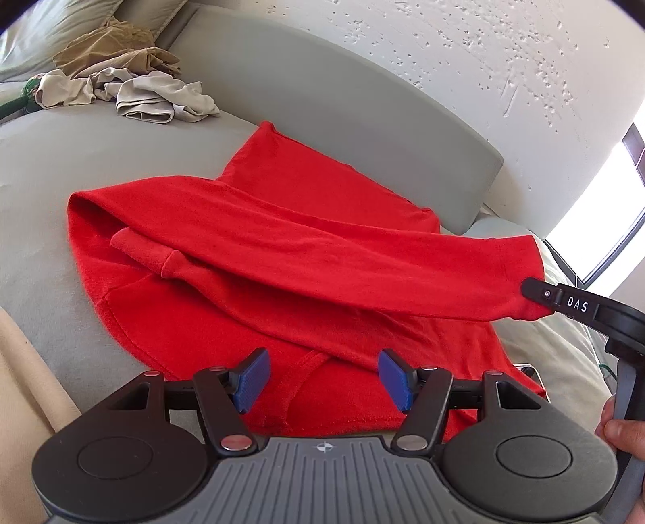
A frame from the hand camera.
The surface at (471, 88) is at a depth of 23.3in.
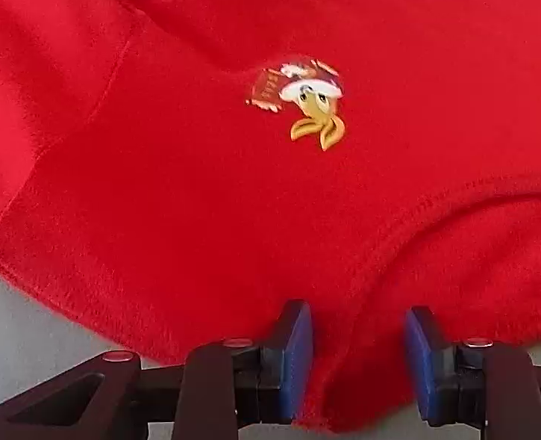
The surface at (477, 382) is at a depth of 3.7in.
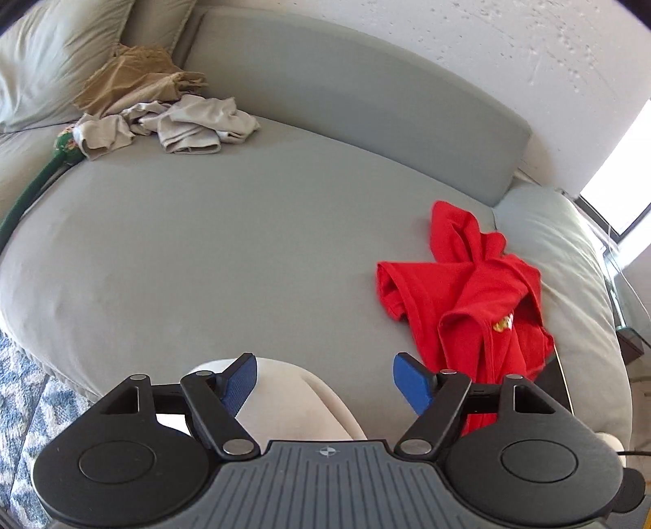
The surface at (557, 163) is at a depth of 26.8in.
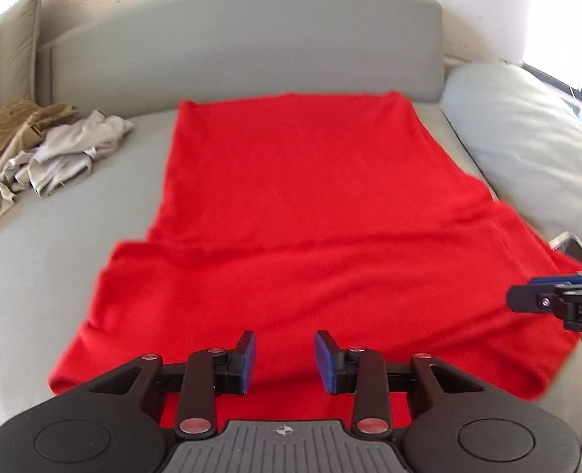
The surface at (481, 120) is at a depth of 16.2in.
